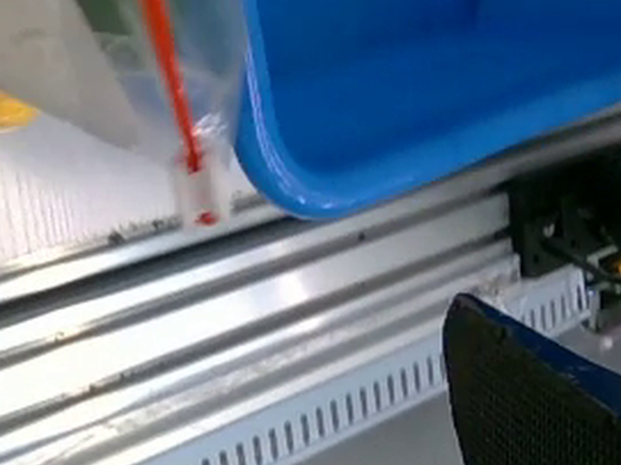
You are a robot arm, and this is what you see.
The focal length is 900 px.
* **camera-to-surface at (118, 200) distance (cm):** 42
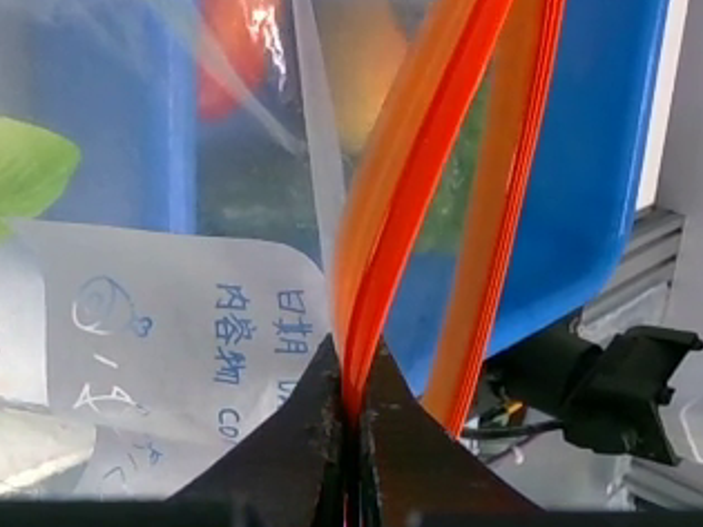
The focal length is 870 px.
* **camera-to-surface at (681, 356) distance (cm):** 58
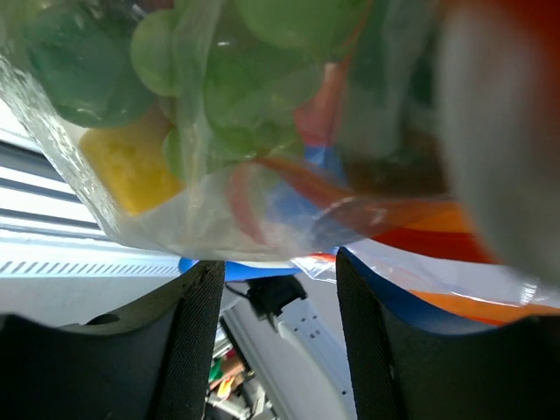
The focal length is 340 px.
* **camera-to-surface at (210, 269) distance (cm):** 12
